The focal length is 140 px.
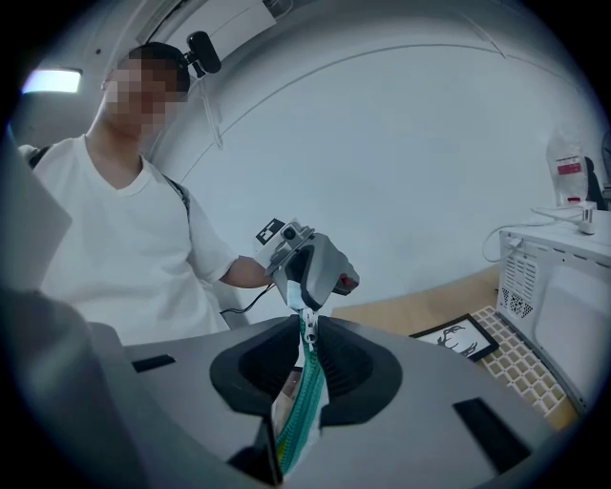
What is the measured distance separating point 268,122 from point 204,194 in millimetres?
806

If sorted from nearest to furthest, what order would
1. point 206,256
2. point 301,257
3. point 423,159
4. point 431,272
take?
1. point 301,257
2. point 206,256
3. point 423,159
4. point 431,272

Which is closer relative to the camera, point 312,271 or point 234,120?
point 312,271

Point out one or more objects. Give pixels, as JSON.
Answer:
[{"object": "green zip", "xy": [304, 406]}]

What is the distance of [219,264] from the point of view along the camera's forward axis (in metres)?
0.36

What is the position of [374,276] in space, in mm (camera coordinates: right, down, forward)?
(367, 170, 736)

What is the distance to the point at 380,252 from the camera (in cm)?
70.6

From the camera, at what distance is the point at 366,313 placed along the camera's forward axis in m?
0.56

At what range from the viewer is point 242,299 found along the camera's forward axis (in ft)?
3.64

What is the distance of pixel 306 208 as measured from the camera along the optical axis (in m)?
0.80

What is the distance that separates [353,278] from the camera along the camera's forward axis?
7.04 inches

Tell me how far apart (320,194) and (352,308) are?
612 millimetres

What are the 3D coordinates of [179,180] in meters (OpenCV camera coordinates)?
(-1.408, -0.707, 1.191)

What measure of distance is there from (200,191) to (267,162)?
780 mm

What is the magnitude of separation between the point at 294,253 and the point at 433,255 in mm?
788

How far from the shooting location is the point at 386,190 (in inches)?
25.27

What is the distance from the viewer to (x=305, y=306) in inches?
4.47

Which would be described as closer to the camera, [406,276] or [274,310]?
[406,276]
